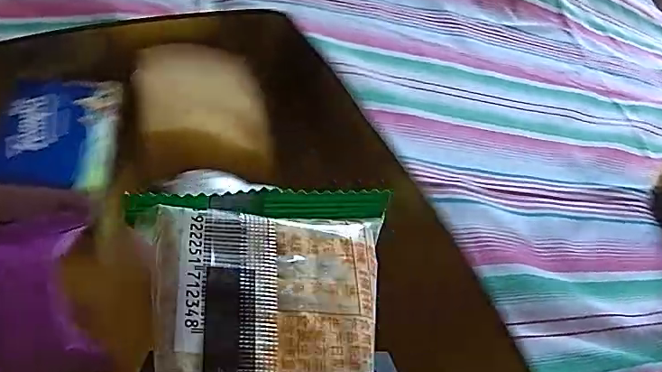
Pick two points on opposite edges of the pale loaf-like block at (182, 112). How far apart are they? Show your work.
True size ≈ 6.0 cm
Edges: (135, 113), (267, 112)
Size in pixels = √((267 - 135)² + (113 - 112)²) = 132 px
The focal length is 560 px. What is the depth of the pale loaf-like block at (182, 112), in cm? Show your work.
Depth = focal length · true size / size in pixels = 560 · 6.0 / 132 = 25.5 cm
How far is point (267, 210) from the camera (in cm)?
11.6
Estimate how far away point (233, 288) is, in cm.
10.6
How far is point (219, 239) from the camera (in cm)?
11.0
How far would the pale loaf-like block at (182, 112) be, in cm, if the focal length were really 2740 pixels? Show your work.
Depth = focal length · true size / size in pixels = 2740 · 6.0 / 132 = 124.5 cm
